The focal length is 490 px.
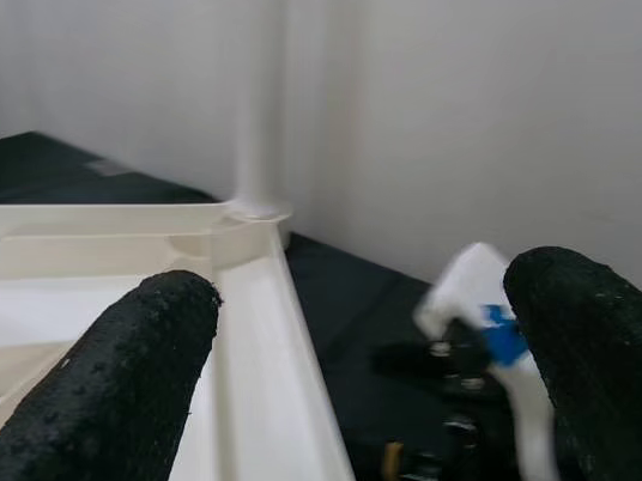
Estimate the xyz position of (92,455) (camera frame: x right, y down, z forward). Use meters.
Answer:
(-0.027, 0.025, 0.058)

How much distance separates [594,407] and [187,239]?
0.32 meters

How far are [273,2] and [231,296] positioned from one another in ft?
0.72

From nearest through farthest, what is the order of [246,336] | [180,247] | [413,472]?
[413,472] < [246,336] < [180,247]

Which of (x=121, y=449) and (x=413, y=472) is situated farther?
(x=413, y=472)

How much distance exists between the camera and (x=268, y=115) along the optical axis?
398 millimetres

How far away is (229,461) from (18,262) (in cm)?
20.6

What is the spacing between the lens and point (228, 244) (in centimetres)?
37.0

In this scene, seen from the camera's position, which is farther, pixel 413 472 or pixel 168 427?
pixel 413 472

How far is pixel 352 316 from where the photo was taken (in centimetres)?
32.8

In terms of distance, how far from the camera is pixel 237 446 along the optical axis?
22.8cm

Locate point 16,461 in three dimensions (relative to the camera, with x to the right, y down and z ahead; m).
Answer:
(-0.033, 0.024, 0.053)

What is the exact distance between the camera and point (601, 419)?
0.07 metres

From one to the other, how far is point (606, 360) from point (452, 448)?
0.19 meters

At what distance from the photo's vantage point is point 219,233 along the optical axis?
0.37 metres

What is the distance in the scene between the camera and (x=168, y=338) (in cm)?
7.7

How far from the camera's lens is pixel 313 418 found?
0.25 m

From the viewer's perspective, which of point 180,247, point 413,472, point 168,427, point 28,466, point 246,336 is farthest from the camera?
point 180,247

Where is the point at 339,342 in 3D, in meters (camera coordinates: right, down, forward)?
(0.011, 0.063, 0.301)

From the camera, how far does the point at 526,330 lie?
9.5cm

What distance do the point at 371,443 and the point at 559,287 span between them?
178 millimetres

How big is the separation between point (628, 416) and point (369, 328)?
0.26m

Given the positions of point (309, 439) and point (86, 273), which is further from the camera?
point (86, 273)
